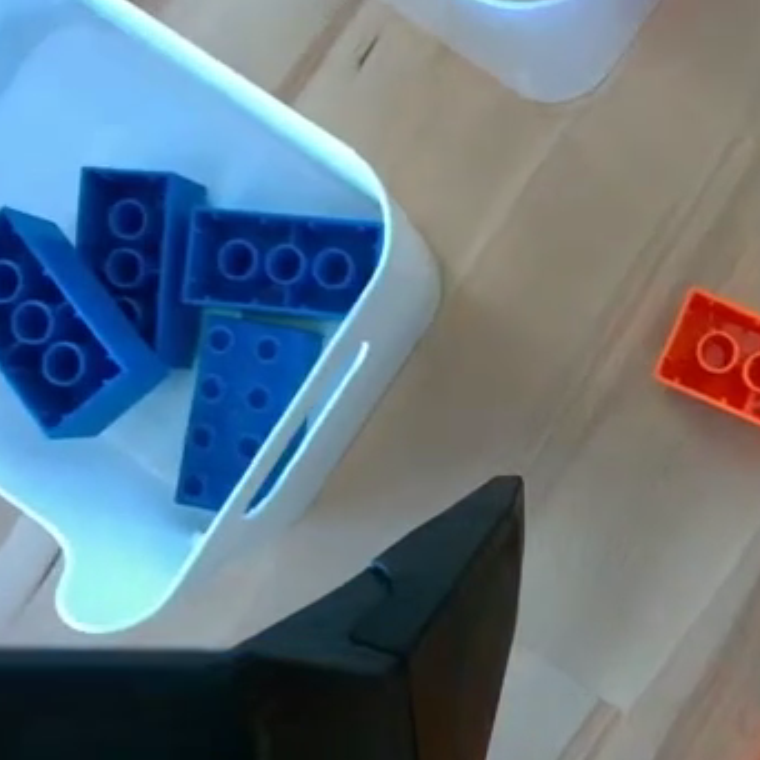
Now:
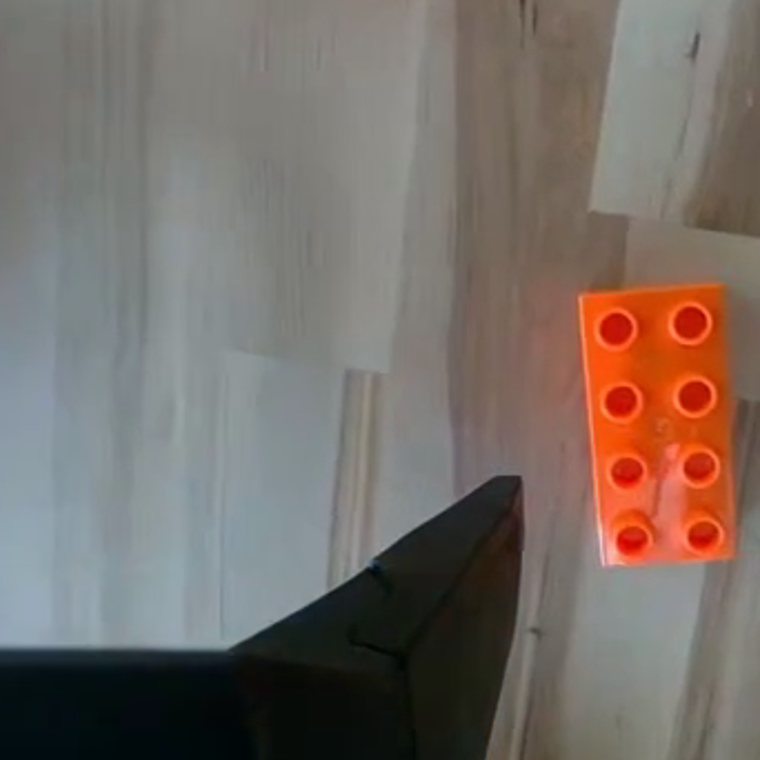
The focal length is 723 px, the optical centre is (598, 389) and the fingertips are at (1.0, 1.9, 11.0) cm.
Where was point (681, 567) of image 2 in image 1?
out of view
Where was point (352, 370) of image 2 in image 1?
[604, 700]
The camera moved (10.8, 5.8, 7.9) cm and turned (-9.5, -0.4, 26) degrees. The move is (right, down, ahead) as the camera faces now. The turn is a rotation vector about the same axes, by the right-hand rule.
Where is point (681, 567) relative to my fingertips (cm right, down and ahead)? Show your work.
In image 1: out of view, so can't triangulate
Depth by eye ≈ 18.9 cm
Right of the camera = (x − centre x) × depth / focal length = (681 − 598) × 18.9 / 723 = 2.2 cm
Down from the camera = (y − centre y) × depth / focal length = (567 − 389) × 18.9 / 723 = 4.7 cm
Offset = (right, down, depth) − fingertips = (2.2, 4.7, 18.9) − (1.0, 1.9, 11.0) = (1.2, 2.8, 7.9) cm
Between the fingers? no
